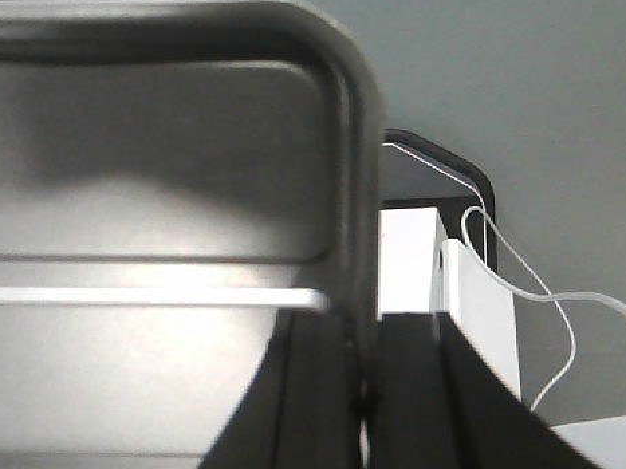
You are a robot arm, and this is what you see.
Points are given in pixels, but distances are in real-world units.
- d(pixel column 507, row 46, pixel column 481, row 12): 6.0 cm
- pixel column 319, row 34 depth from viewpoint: 12.6 cm
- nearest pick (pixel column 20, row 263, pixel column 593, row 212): Pixel column 20, row 263
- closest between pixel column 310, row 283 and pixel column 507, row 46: Pixel column 310, row 283
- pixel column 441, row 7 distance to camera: 92.0 cm
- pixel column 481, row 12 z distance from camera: 89.3 cm
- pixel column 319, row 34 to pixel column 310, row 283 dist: 5.9 cm
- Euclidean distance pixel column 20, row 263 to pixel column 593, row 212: 95.2 cm
